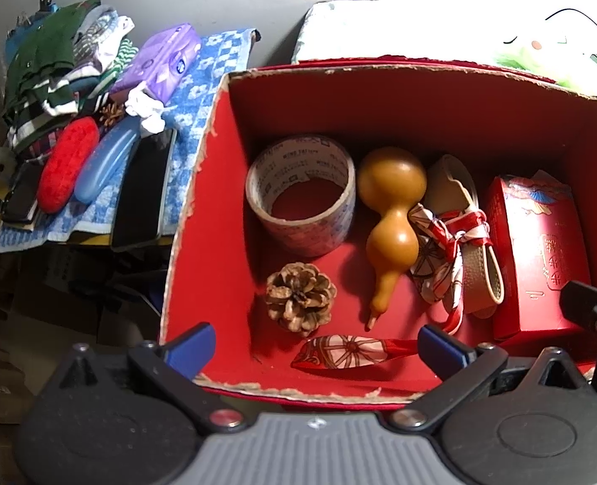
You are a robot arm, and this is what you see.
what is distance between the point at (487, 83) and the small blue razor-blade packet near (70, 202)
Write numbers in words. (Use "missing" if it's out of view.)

missing

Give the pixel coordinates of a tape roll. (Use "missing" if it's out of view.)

(302, 198)

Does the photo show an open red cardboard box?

yep

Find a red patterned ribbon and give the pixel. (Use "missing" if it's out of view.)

(456, 240)

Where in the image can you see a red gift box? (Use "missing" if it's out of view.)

(537, 257)

